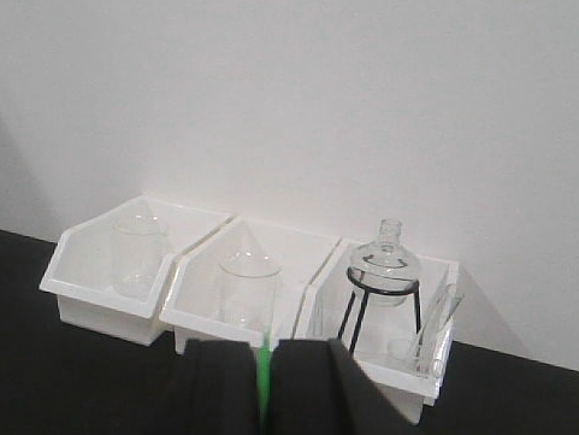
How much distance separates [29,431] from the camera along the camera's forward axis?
553mm

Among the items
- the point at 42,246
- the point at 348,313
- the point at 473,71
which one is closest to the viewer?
the point at 348,313

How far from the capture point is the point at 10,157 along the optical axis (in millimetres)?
951

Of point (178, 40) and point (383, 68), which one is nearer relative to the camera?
point (383, 68)

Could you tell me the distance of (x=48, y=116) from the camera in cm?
90.9

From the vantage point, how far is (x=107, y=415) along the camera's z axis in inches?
23.17

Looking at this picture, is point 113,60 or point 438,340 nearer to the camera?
point 438,340

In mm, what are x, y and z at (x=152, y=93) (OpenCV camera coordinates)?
(-197, -177, 848)

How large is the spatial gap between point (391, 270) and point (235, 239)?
24.6cm

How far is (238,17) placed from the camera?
0.78 m

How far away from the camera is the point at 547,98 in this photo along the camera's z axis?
27.80 inches

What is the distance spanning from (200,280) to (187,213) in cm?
19.2

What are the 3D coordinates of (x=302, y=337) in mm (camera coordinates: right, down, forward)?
(14, 130, 639)

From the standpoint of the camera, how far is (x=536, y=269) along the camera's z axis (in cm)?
76.4

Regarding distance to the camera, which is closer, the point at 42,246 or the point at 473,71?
the point at 473,71

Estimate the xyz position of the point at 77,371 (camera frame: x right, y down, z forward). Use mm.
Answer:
(-235, 171, 650)

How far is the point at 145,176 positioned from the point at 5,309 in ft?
0.88

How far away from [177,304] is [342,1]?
0.42 m

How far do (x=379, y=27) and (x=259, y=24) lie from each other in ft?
0.51

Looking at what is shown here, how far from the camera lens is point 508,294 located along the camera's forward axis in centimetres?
78.2

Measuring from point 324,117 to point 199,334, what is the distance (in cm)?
32.4

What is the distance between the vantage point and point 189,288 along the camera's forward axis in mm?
689

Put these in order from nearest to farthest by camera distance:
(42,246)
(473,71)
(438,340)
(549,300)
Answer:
(438,340), (473,71), (549,300), (42,246)
